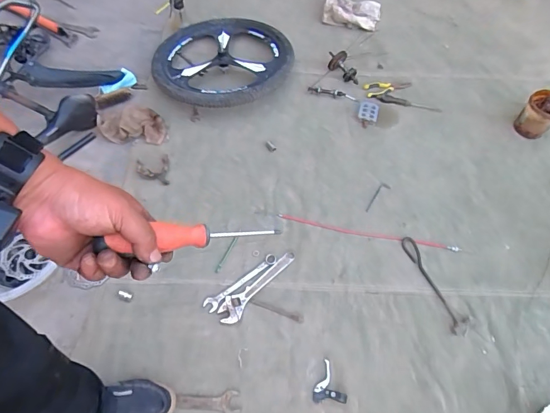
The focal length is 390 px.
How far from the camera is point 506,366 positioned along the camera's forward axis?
989 millimetres

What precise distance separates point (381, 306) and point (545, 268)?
498 mm

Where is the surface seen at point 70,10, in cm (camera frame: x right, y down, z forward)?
(-91.0, -87.2, 171.7)

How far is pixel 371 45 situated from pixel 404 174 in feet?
1.878

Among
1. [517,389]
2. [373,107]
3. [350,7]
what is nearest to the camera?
[517,389]

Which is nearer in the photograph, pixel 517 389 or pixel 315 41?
pixel 517 389

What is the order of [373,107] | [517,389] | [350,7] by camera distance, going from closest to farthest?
[517,389] → [373,107] → [350,7]

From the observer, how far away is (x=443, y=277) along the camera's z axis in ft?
3.649

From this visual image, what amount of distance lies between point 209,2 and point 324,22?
532mm

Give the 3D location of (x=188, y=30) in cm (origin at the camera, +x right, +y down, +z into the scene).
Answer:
(-35.1, -71.5, 156.9)

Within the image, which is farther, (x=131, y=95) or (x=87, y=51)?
(x=87, y=51)

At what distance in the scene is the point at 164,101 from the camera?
57.98 inches

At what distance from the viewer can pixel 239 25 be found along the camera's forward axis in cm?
155.0

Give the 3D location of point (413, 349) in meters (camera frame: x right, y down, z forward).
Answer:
(0.371, 0.382, 1.034)

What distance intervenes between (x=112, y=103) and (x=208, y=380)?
3.351 ft

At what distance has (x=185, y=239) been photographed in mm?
397

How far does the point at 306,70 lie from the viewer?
1.523 m

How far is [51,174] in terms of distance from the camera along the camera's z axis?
328 millimetres

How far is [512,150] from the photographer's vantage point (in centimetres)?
131.8

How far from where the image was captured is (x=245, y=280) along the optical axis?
1.121m

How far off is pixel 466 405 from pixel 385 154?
763mm

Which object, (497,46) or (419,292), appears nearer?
(419,292)

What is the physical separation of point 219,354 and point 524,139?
1216mm
